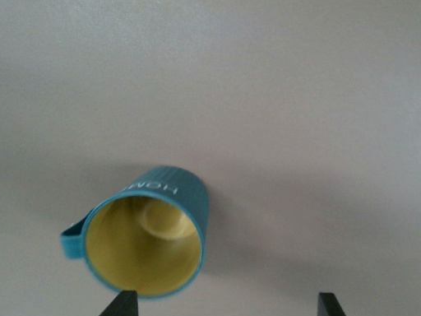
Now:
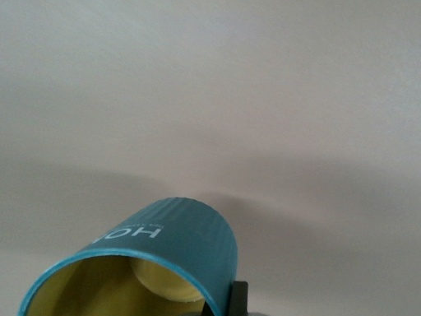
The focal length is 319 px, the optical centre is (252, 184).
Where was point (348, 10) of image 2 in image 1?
[319, 34]
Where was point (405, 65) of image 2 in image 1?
[367, 88]
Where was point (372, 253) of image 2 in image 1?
[328, 256]
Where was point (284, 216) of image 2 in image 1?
[248, 216]
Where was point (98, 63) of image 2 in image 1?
[86, 58]
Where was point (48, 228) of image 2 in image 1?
[24, 208]
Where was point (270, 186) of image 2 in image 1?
[237, 186]
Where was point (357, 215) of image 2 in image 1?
[316, 220]
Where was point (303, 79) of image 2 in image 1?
[275, 92]
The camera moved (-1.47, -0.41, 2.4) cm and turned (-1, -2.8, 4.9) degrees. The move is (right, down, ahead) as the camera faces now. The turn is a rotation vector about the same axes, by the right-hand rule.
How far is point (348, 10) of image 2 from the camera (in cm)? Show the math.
Match in image 1: (319, 34)
Lens distortion: small
With the camera's turn undone = (319, 34) rotated by (1, 2.8, -4.9) degrees = (322, 20)
Parallax in x = 322 - 348 = -26 px
Pixels from centre = 322 - 252 = 70 px
Depth = (focal length · move right - pixels from centre · move ahead) / parallax = (319 · (-1.47) - 70 · 2.4) / (-26) = (-468.93 - 168) / (-26) = -636.93 / (-26) = 24.5 cm
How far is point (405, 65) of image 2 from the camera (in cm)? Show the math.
Match in image 1: (367, 88)
Lens distortion: small
With the camera's turn undone = (367, 88) rotated by (1, 2.8, -4.9) degrees = (376, 70)
Parallax in x = 376 - 405 = -29 px
Pixels from centre = 376 - 252 = 124 px
Depth = (focal length · move right - pixels from centre · move ahead) / parallax = (319 · (-1.47) - 124 · 2.4) / (-29) = (-468.93 - 297.6) / (-29) = -766.53 / (-29) = 26.4 cm
